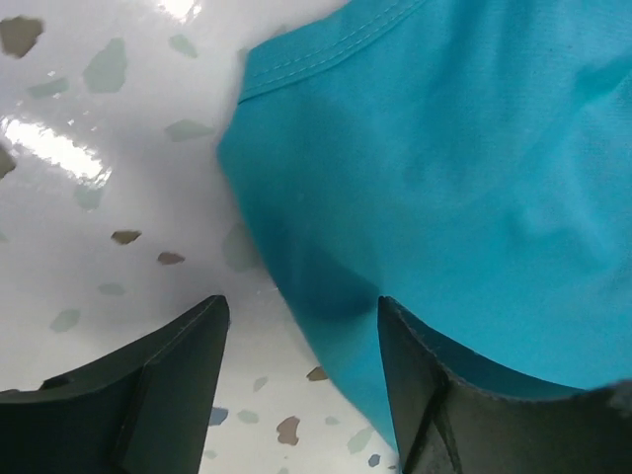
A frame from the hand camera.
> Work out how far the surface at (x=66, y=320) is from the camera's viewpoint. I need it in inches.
roughly 5.3 in
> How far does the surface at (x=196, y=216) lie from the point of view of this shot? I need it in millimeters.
roughly 135 mm
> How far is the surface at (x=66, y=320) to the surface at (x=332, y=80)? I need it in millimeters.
roughly 123 mm
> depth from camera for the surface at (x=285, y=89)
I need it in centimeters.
roughly 12.0 cm
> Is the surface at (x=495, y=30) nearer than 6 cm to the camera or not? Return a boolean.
false
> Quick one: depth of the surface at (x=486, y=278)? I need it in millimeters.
roughly 163 mm
